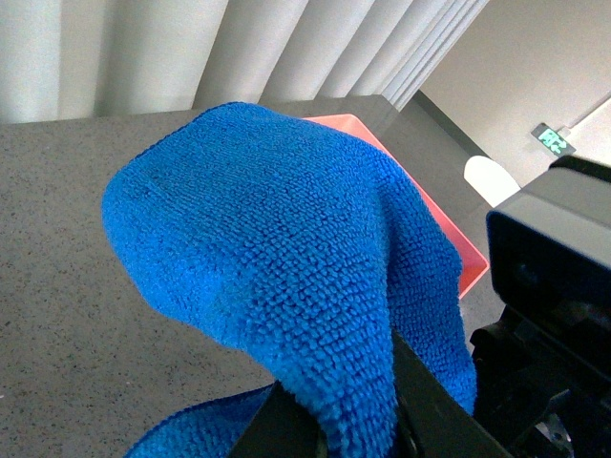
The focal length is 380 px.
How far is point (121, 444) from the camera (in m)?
0.295
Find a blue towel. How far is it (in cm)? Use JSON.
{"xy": [270, 231], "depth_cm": 8.3}
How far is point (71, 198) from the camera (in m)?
0.413
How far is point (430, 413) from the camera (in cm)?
6.3
